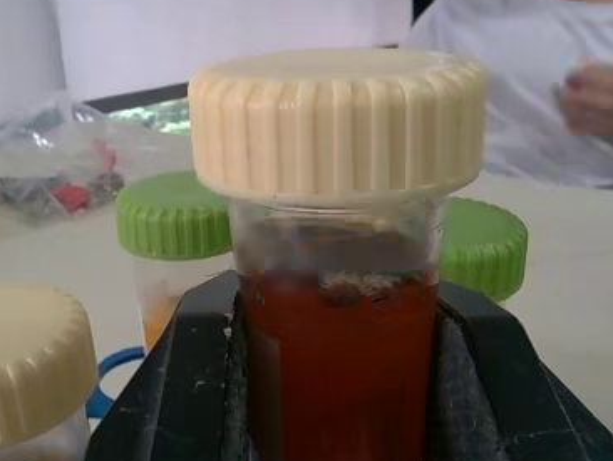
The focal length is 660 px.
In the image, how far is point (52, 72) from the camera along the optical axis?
936mm

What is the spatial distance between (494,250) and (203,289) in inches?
2.75

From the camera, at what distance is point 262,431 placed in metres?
0.081

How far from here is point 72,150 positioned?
552mm

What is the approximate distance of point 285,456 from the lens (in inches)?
3.11

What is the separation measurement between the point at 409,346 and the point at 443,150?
2.3 cm

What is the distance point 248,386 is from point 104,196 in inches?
18.42

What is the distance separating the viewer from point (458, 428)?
7.2 centimetres

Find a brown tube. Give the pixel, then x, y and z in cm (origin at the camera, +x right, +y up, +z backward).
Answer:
[340, 396], at (0.4, -1.9, -7.4)

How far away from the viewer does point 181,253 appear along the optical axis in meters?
0.152

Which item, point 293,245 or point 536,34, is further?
point 536,34

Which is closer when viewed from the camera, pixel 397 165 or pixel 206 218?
pixel 397 165

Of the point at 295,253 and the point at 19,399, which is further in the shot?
the point at 19,399

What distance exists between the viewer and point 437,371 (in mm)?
80

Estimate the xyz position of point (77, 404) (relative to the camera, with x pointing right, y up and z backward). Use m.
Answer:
(-0.037, -0.028, -0.104)

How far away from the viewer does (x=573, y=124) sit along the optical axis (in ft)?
2.696

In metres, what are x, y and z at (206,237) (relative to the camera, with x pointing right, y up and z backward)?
(-0.023, -0.002, -0.154)

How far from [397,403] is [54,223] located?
44.7 centimetres
